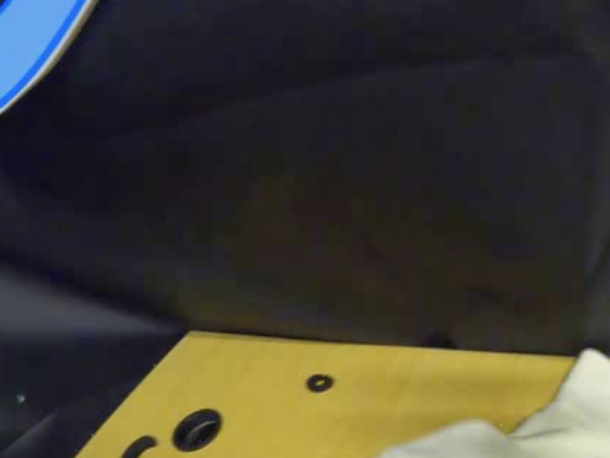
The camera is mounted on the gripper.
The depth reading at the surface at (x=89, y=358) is 20.5 in.
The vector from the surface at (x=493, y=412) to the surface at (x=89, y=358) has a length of 18.7 in.
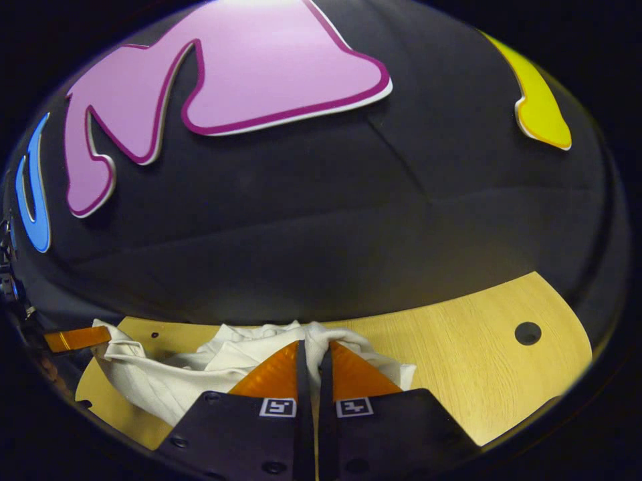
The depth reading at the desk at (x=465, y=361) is 7.8 in.
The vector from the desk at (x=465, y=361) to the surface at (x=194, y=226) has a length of 15.1 in.
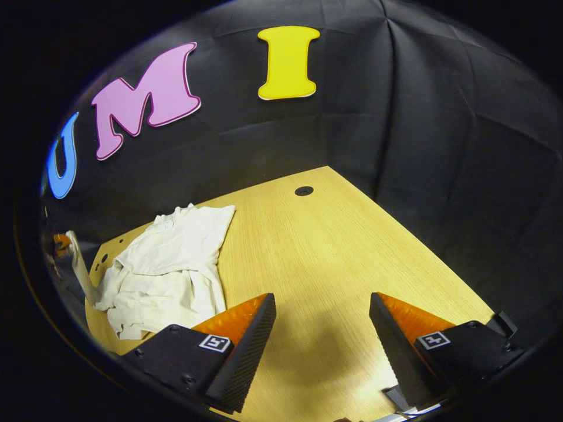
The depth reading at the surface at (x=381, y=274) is 9.6 in.
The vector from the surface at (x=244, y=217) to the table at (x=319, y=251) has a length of 9.4 in.
